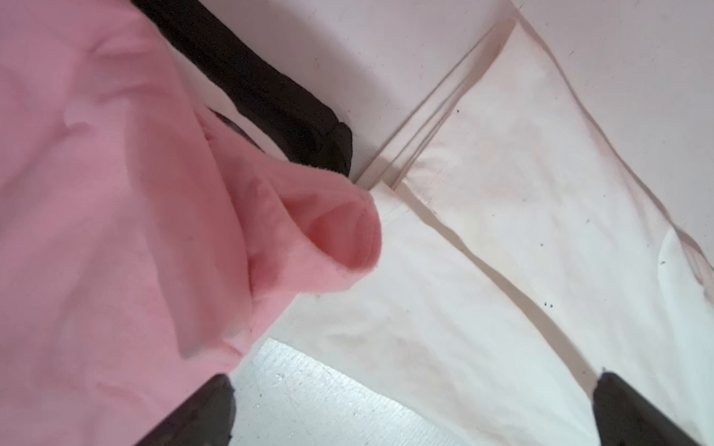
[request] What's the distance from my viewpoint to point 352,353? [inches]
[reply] 9.8 in
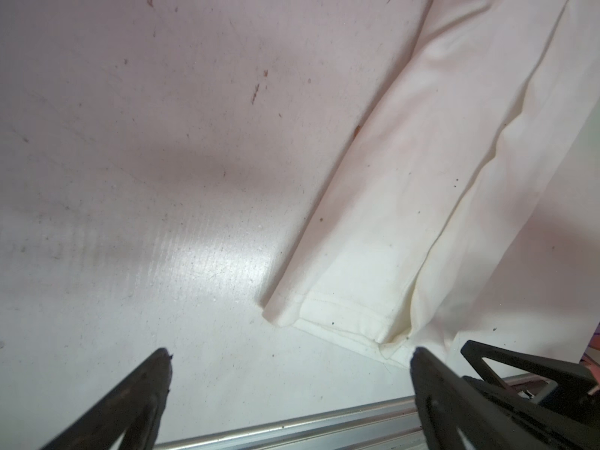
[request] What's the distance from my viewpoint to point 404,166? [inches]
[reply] 7.4 in
